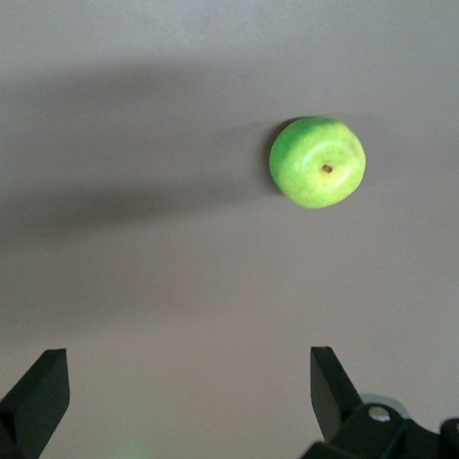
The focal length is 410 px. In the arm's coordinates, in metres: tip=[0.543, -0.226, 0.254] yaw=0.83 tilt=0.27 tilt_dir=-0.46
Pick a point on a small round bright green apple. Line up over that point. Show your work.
Small round bright green apple: at (316, 160)
Where the gripper would land: (181, 169)
Error right in the image ≈ 0.113 m
Error up in the image ≈ 0.023 m
Image right, in the arm's axes = (cos(yaw), sin(yaw)) = (cos(0.83), sin(0.83)) = (0.675, 0.738)
Image up, in the arm's axes = (-sin(yaw), cos(yaw)) = (-0.738, 0.675)
Move = error right * image right + error up * image up = 0.113 * (0.675, 0.738) + 0.023 * (-0.738, 0.675) = (0.059, 0.099) m
Target = tip + move = (0.543, -0.226) + (0.059, 0.099) = (0.602, -0.127) m
Length of the move = sqrt(0.059^2 + 0.099^2) = 0.115 m
Lined up before moving (within 0.02 m)? 0.115 >= 0.02, so no
